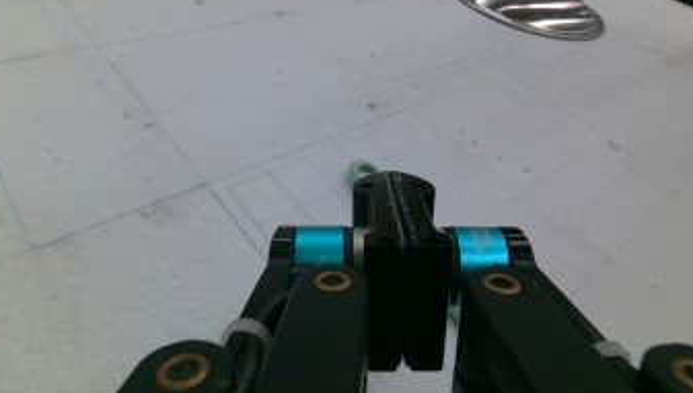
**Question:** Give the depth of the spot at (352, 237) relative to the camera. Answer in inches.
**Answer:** Its depth is about 3.3 inches.

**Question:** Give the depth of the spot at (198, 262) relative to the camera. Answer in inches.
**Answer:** Its depth is about 6.3 inches.

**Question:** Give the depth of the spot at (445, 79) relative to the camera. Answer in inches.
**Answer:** Its depth is about 11.3 inches.

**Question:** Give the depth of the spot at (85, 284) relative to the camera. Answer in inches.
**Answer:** Its depth is about 5.7 inches.

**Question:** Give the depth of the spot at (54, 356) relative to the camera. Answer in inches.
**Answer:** Its depth is about 5.0 inches.

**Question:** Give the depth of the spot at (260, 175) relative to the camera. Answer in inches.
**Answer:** Its depth is about 7.7 inches.

